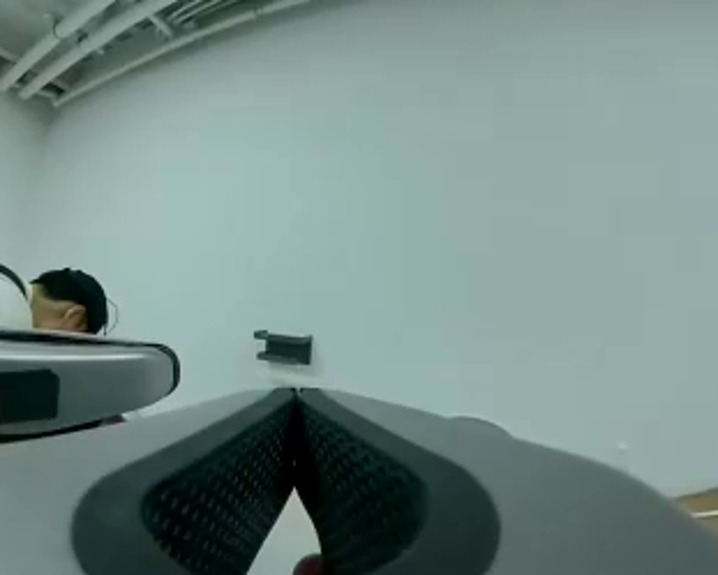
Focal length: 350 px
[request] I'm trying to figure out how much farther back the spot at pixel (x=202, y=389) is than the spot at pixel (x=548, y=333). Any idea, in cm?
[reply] Looks like 30.1cm.
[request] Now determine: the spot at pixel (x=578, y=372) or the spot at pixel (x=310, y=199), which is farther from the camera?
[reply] I'd go with the spot at pixel (x=310, y=199).
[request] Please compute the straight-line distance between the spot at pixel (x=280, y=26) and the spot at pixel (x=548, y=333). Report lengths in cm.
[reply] Somewhere around 156.0cm.
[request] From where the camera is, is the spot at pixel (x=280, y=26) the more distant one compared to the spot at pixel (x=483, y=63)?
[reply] yes
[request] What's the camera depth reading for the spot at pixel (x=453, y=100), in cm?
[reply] Roughly 103.2cm.
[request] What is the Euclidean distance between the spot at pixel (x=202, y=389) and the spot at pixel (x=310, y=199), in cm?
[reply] They're about 81.8cm apart.
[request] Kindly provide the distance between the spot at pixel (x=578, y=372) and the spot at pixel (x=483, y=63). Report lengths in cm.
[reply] The distance is about 98.7cm.
